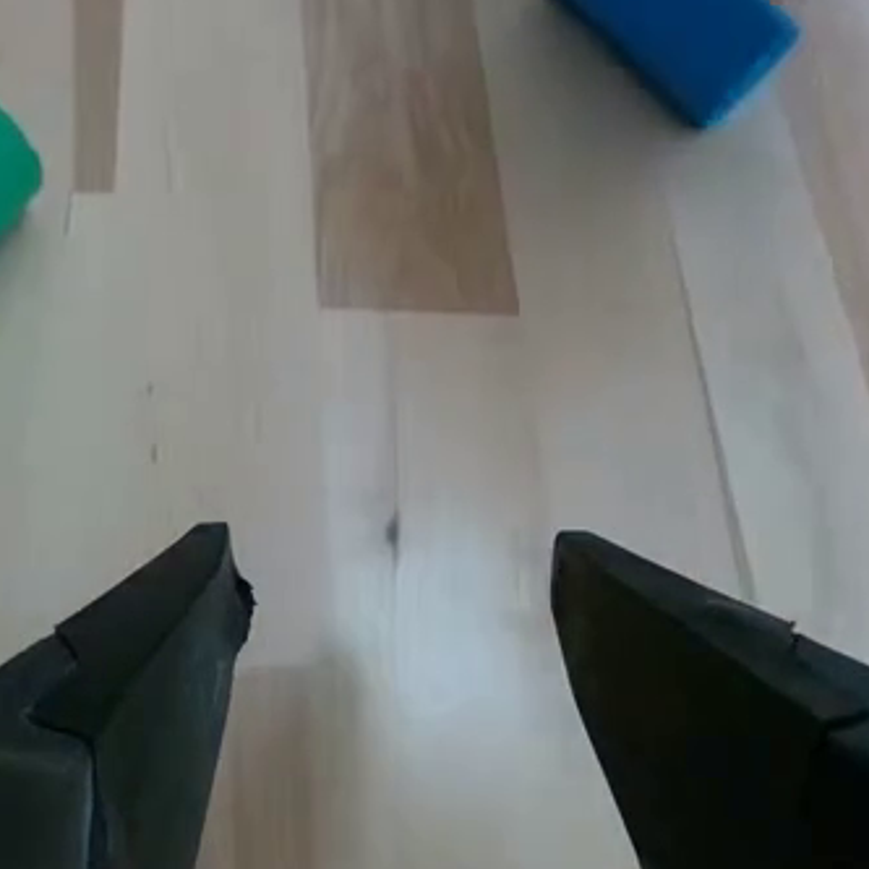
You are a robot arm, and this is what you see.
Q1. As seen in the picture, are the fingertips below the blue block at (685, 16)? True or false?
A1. True.

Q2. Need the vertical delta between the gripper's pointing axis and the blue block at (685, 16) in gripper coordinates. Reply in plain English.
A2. Estimate: 7.5 cm up.

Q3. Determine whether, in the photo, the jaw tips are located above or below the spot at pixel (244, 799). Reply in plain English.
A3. The jaw tips appear above the spot at pixel (244, 799) in the photo.

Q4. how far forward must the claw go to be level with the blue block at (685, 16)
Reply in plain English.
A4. Around 12.8 cm to go.

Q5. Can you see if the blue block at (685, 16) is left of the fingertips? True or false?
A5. False.

